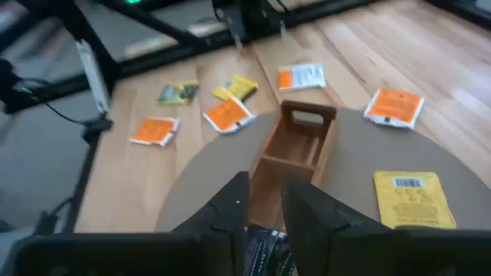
jaw tip to the wooden tray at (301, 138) distance	24 cm.
the yellow sachet at (413, 205) separation from fingertips	23 cm.
